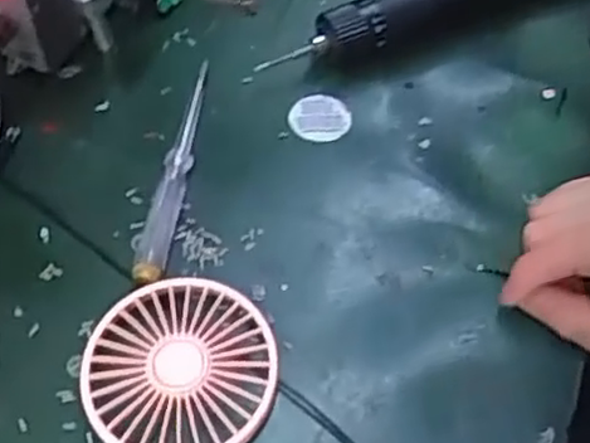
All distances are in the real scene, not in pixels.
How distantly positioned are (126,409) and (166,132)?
0.16 meters

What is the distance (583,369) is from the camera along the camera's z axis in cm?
39.1

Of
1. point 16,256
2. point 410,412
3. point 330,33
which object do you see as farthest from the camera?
point 330,33

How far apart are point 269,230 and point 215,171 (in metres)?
0.05

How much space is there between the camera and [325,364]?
0.40 m

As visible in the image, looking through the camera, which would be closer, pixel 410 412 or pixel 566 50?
pixel 410 412

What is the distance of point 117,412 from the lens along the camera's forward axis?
0.38m

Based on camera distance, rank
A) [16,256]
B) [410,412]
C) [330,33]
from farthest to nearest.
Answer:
1. [330,33]
2. [16,256]
3. [410,412]

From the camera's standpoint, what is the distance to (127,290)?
16.44 inches

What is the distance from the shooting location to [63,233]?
43.7 centimetres

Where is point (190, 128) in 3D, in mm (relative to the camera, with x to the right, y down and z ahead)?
(-57, -50, 458)

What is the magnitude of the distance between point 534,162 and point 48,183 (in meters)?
0.26

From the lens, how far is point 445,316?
409mm

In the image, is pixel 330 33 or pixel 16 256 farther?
pixel 330 33

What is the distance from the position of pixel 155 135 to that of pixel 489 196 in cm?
18.5

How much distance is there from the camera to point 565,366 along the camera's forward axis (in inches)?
15.45

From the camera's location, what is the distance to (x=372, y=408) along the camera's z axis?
0.39 metres

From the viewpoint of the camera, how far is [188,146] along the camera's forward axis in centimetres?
45.0

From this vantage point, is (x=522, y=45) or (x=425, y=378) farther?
(x=522, y=45)

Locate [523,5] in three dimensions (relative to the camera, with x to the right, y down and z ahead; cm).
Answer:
(14.2, -13.4, 51.1)

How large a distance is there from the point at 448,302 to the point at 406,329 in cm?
2.5

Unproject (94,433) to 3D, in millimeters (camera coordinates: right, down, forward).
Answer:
(-89, 95, 381)

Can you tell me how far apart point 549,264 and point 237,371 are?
0.497 feet
